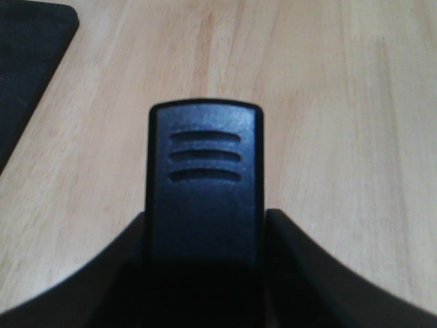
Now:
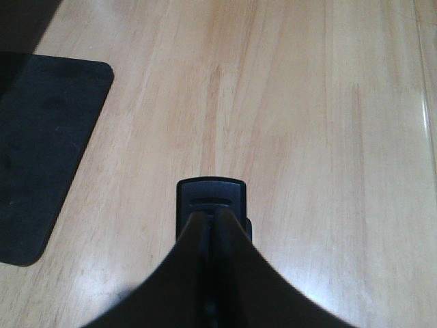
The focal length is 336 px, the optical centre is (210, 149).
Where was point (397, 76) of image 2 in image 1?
[429, 30]
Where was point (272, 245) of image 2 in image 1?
hidden
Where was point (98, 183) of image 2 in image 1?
[49, 150]
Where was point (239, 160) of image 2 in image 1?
hidden
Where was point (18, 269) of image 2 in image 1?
out of view
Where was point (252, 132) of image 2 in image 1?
[254, 90]
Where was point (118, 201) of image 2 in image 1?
[75, 173]
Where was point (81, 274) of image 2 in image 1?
[17, 269]
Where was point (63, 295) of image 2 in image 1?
out of view
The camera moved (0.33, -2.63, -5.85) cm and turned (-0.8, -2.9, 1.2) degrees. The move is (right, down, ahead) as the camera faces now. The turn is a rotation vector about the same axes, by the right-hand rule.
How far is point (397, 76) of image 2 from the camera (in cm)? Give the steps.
In image 1: (429, 30)
Lens distortion: small
Corrected for the turn = (429, 30) rotated by (0.8, 2.9, -1.2) degrees = (453, 15)
Parallax in y = 15 - 76 = -61 px
Pixels from centre = 15 - 149 = -134 px
Depth = (focal length * move down - pixels from centre * move ahead) / parallax = (336 * (-2.63) - (-134) * (-5.85)) / (-61) = (-883.68 - 783.9) / (-61) = -1667.58 / (-61) = 27.3 cm
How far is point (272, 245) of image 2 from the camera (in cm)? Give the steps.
In image 1: hidden, so can't triangulate
Estimated depth ~ 22.1 cm
